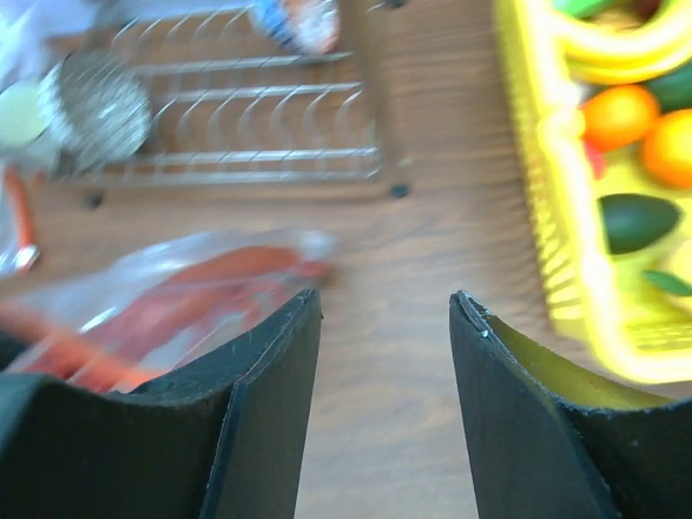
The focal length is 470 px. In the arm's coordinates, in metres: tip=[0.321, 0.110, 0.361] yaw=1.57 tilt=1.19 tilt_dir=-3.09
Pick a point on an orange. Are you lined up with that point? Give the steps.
Orange: at (690, 146)
Spot straight below the gripper: (434, 363)
Error right in the picture ≈ 0.246 m
Error up in the picture ≈ 0.185 m
Picture right, in the arm's axes = (cos(yaw), sin(yaw)) = (cos(1.57), sin(1.57)) = (0.001, 1.000)
Picture up, in the arm's axes = (-sin(yaw), cos(yaw)) = (-1.000, 0.001)
Move = error right · picture right + error up · picture up = 0.246 · (0.001, 1.000) + 0.185 · (-1.000, 0.001) = (-0.185, 0.246) m
Target = tip + move = (0.321, 0.110) + (-0.185, 0.246) = (0.136, 0.356) m
Distance to move = √((-0.185)² + 0.246²) = 0.308 m
Lined up (within 0.02 m)? 0.308 ≥ 0.02, so no
